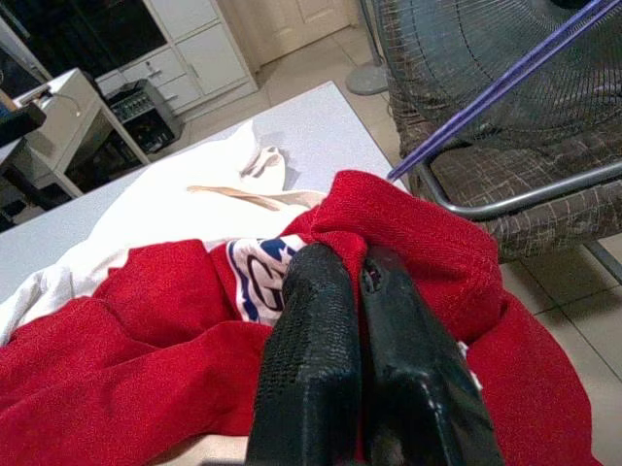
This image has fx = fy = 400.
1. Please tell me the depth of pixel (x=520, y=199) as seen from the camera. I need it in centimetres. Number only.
66.6
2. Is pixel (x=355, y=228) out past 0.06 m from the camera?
Yes
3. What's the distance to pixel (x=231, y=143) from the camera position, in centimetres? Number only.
44.7
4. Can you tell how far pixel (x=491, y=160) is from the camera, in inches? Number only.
30.8
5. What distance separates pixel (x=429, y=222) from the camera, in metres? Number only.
0.102
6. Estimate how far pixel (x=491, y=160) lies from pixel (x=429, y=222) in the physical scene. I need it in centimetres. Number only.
76.8
